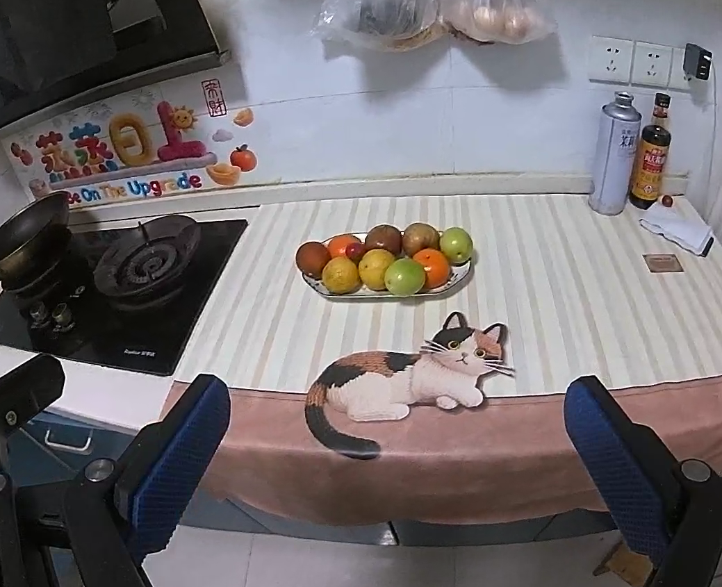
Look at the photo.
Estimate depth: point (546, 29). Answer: Roughly 0.527 meters.
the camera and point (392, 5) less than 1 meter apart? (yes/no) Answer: Yes.
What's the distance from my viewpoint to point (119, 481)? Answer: Roughly 0.073 meters.
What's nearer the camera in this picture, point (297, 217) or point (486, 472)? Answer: Point (486, 472).
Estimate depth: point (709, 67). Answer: Roughly 0.507 meters.
